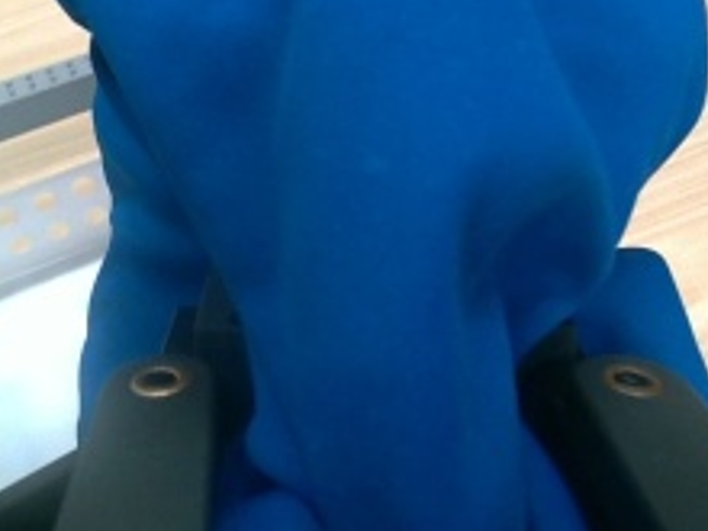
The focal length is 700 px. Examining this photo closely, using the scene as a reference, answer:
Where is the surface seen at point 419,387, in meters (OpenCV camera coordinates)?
(0.006, 0.011, 0.066)

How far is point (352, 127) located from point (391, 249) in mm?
12

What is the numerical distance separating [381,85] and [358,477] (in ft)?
0.12

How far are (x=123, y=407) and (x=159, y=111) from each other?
0.03 m

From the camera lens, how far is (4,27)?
32.7cm

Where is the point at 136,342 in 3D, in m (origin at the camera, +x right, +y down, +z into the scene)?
(-0.031, 0.011, 0.096)

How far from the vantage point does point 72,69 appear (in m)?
0.21

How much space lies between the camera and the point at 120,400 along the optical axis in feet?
0.23

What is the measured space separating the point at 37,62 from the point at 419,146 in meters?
0.31

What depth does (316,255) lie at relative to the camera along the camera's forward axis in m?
0.07

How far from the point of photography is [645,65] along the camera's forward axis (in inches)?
2.98

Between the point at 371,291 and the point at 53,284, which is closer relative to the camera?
the point at 371,291

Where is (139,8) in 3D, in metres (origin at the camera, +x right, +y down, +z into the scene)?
(-0.022, -0.027, 0.070)

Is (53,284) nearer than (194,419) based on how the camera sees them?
No

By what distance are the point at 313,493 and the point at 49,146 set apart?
25.8cm

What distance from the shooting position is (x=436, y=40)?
65 millimetres

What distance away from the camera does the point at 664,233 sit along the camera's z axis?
277mm

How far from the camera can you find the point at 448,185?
6.5 cm

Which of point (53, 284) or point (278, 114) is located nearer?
point (278, 114)

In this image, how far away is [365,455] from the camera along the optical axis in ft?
0.22
